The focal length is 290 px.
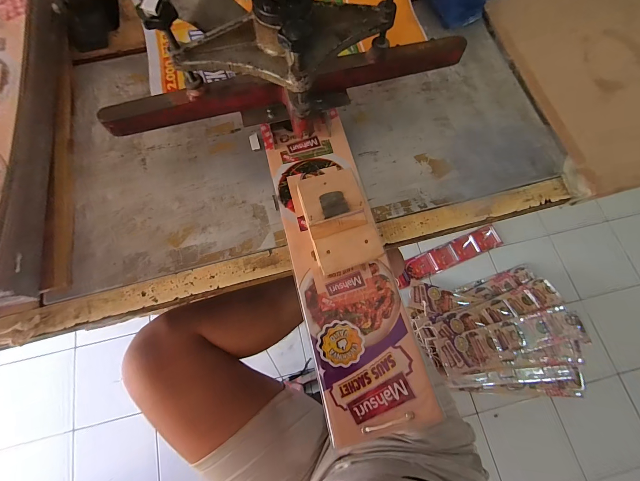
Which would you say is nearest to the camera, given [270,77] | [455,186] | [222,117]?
[270,77]

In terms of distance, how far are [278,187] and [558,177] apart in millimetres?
415

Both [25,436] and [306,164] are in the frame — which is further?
[25,436]

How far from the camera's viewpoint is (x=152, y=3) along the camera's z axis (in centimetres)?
26.5

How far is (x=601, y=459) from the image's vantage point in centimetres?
112.1

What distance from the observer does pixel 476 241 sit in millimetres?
1346

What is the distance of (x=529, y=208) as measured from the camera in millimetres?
426

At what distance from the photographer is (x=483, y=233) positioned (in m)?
1.35

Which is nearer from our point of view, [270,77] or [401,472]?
[270,77]

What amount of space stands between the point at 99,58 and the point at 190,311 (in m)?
0.46

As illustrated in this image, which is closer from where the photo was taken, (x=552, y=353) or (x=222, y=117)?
(x=222, y=117)

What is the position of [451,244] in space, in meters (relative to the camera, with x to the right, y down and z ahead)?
(0.601, 0.018, 1.340)

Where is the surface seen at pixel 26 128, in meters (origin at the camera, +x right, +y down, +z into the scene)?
(-0.403, -0.153, 0.402)

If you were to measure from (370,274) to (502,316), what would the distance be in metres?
1.08

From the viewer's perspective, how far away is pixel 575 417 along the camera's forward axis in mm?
1164

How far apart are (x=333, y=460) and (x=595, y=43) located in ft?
2.70

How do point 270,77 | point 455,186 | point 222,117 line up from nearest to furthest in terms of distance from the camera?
point 270,77, point 455,186, point 222,117

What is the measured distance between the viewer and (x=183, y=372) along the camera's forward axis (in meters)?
0.48

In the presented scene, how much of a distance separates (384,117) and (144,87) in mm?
404

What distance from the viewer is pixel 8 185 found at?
36.3 centimetres

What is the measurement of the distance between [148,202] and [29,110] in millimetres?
204

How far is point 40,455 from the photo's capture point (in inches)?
48.77

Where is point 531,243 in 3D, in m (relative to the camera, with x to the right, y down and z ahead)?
(1.038, 0.014, 1.439)
